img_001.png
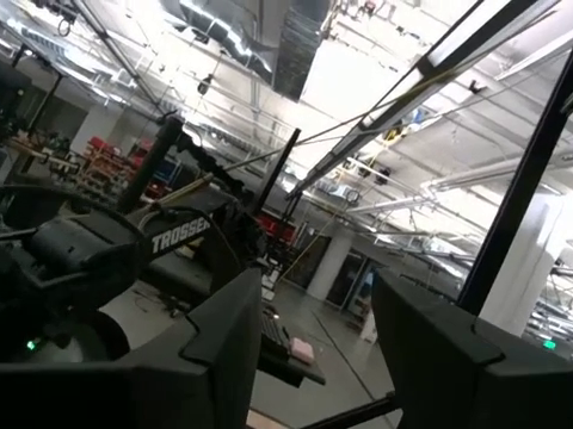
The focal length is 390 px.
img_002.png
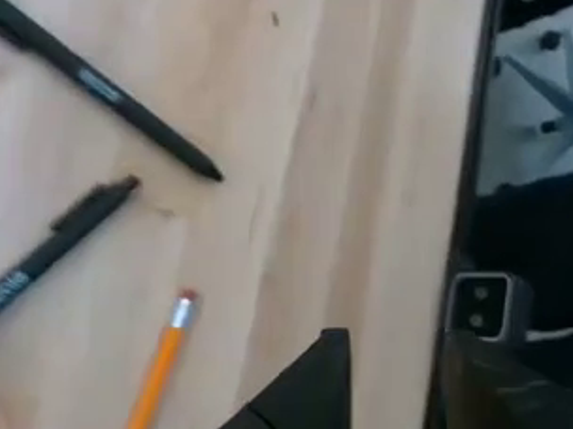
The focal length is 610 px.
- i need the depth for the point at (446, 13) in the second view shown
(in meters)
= 0.40
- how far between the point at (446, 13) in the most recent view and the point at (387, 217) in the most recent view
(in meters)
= 0.15
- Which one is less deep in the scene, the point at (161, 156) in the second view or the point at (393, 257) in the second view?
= point at (161, 156) in the second view
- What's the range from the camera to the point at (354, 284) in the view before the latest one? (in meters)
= 4.74
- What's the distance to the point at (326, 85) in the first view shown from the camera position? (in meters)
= 3.45
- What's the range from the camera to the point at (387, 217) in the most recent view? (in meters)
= 0.36
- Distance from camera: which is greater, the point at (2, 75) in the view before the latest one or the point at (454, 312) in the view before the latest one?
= point at (2, 75) in the view before the latest one
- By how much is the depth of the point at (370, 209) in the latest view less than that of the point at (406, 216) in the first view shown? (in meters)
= 4.31
